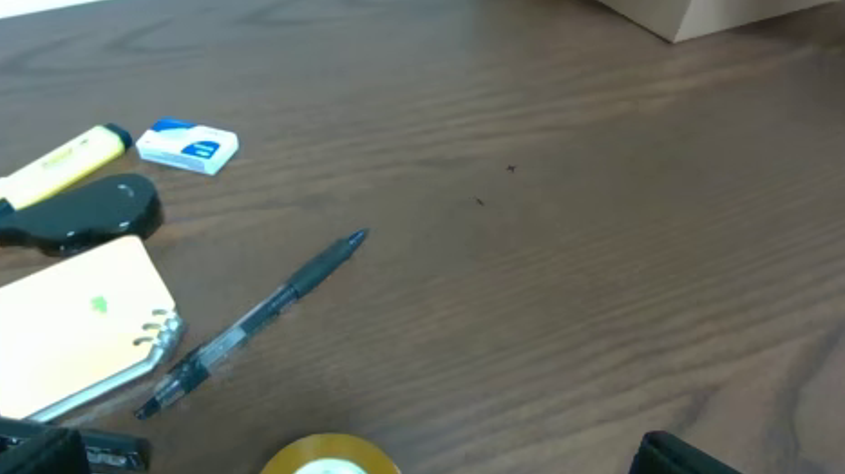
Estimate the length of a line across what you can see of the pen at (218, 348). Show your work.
True size ≈ 14.5 cm
Edges: (136, 417), (360, 230)
Size in pixels = √((360 − 136)² + (417 − 230)²) = 292 px
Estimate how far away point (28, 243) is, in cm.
30.9
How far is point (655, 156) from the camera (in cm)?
36.3
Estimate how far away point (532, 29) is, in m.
0.484
